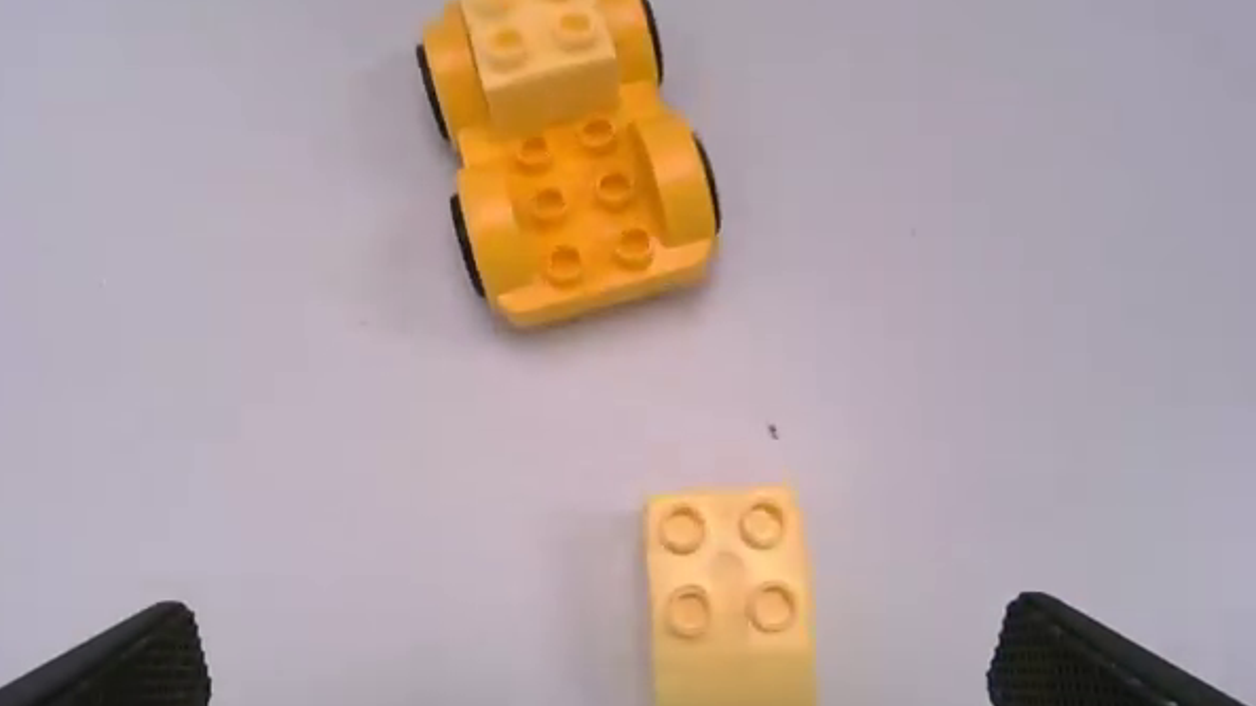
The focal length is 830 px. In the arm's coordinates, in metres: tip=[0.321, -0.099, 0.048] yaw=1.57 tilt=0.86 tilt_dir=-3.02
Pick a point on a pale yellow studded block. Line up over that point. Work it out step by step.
Pale yellow studded block: pixel (732, 607)
Where the gripper would land: (652, 661)
Gap right in the picture ≈ 0.016 m
Gap up in the picture ≈ 0.009 m
Picture right, in the arm's axes = (cos(yaw), sin(yaw)) = (cos(1.57), sin(1.57)) = (0.001, 1.000)
Picture up, in the arm's axes = (-sin(yaw), cos(yaw)) = (-1.000, 0.001)
Move = gap right * picture right + gap up * picture up = 0.016 * (0.001, 1.000) + 0.009 * (-1.000, 0.001) = (-0.009, 0.016) m
Target = tip + move = (0.321, -0.099) + (-0.009, 0.016) = (0.312, -0.083) m
Length of the move = sqrt((-0.009)^2 + 0.016^2) = 0.018 m
Lined up before the move (within 0.02 m)? 0.018 < 0.02, so yes
